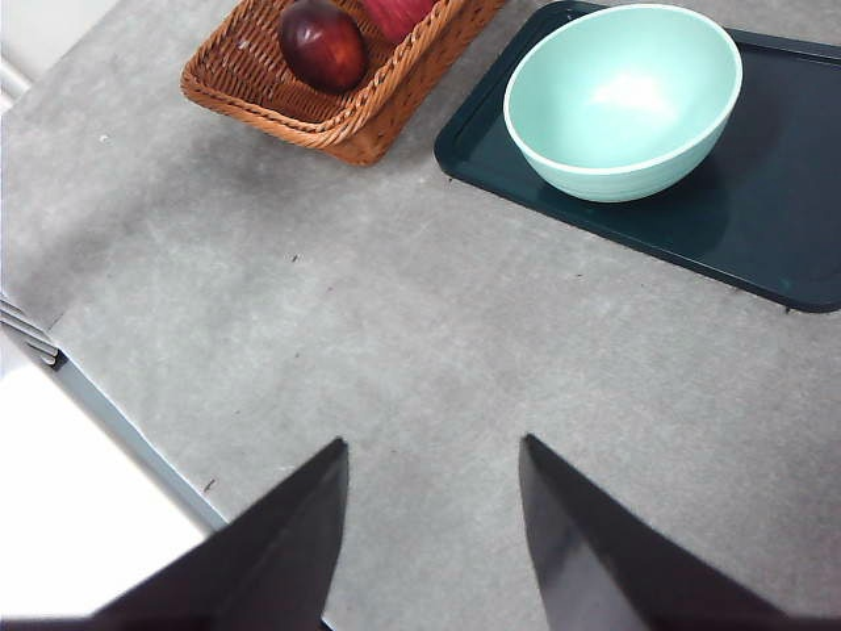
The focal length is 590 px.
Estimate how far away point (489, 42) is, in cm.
45.4
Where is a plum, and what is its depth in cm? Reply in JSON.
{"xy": [322, 44], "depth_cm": 42.7}
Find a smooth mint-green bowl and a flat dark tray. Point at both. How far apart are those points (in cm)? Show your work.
Smooth mint-green bowl: at (618, 99), depth: about 37.0 cm
Flat dark tray: at (774, 222), depth: about 30.9 cm
Difference in the image plane: about 10.6 cm
Depth difference = 37.0 - 30.9 = 6.1 cm
Distance = sqrt(difference in the image plane^2 + depth difference^2) = sqrt(10.6^2 + 6.1^2) = 12.2 cm
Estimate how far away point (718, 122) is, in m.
0.28
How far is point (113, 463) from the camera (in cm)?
38.9
